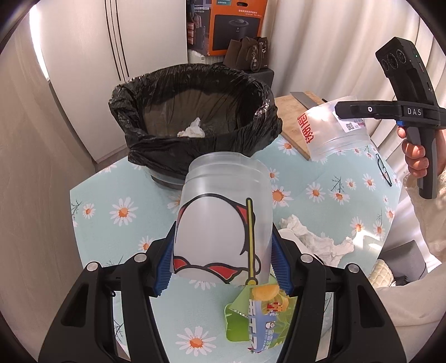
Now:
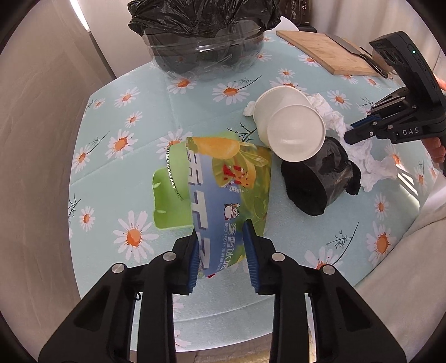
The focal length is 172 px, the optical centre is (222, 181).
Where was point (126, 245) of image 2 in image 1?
[192, 348]
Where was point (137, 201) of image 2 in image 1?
[189, 320]
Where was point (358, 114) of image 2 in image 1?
[331, 201]
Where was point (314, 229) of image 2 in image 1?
hidden
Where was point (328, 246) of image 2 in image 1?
hidden
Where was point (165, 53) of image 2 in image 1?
[170, 185]
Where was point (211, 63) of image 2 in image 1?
hidden
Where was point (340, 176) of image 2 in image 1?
hidden
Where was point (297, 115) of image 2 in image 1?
hidden
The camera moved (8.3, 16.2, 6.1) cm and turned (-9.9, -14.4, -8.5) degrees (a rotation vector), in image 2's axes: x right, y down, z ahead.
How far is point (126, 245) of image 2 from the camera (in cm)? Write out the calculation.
Same point in image 1: (192, 348)
Lens distortion: too large to triangulate
Estimated depth: about 18.2 cm
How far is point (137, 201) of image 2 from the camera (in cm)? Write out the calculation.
Same point in image 1: (189, 320)
Lens distortion: too large to triangulate
Estimated depth: about 20.3 cm
